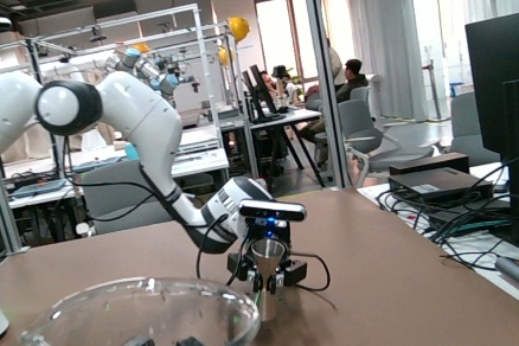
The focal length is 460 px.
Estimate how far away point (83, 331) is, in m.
0.13
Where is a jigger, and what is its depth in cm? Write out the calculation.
Location: (268, 250)
Edges: (268, 238), (268, 320)
Size in the image = 320 - 238 = 82 px
True size ≈ 15.2 cm
Distance = focal length * true size / size in the image = 460 * 15.2 / 82 = 85.3 cm
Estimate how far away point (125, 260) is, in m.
1.30
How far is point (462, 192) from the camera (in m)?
1.16
